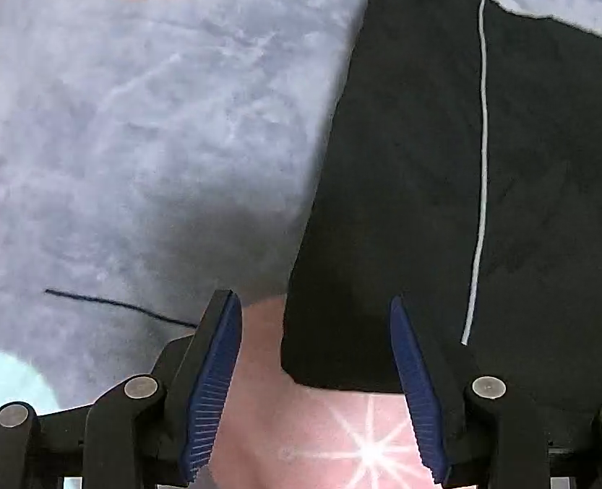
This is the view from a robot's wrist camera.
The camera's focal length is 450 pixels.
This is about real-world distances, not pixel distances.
pixel (x=185, y=387) → pixel (x=326, y=110) length: 24.4 cm
pixel (x=186, y=81) camera range: 27.8 cm
pixel (x=316, y=53) observed depth: 30.4 cm
